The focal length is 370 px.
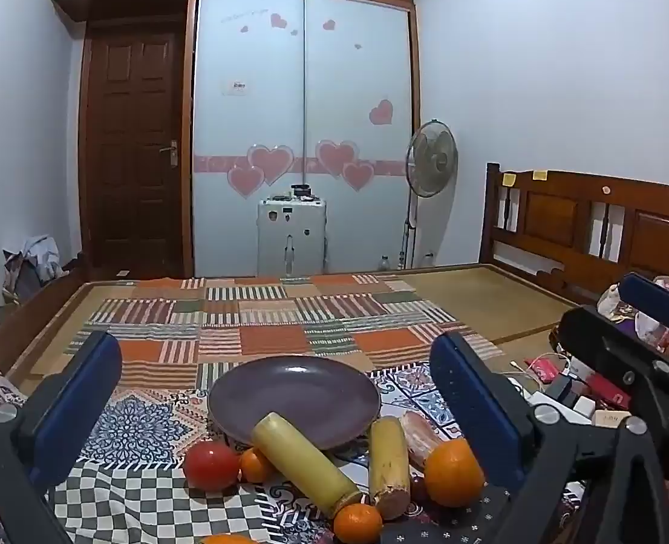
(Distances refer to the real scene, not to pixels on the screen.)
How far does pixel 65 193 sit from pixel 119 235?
55.8 centimetres

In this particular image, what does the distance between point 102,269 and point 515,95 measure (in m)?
3.03

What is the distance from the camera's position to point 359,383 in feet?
1.48

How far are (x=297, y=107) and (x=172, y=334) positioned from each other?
170.5cm

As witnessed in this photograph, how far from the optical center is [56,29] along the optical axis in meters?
1.62

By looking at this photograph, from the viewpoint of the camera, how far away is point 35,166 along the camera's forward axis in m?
1.70

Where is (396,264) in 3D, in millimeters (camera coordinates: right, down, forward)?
(438, -46, 2608)

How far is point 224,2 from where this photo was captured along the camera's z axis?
1810 millimetres

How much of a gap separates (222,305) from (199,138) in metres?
1.31

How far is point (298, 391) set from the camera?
445mm

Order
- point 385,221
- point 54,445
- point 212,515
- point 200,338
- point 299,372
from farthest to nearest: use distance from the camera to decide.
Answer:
point 385,221 → point 200,338 → point 299,372 → point 212,515 → point 54,445

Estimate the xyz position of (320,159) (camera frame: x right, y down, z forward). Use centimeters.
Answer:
(-7.7, -70.6, 227.3)

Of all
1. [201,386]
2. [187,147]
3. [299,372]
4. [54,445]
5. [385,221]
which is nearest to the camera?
[54,445]

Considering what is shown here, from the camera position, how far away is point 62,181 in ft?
7.09

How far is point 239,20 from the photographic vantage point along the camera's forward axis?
6.158 ft

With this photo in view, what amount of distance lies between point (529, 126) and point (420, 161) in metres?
0.63

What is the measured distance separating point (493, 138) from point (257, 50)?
149.5 cm

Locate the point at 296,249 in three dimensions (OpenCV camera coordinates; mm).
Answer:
(-201, -123, 1976)

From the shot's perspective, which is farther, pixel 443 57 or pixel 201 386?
pixel 443 57

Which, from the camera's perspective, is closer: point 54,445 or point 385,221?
point 54,445

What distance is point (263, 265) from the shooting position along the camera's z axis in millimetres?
1997

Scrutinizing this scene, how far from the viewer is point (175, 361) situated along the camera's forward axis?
827 millimetres
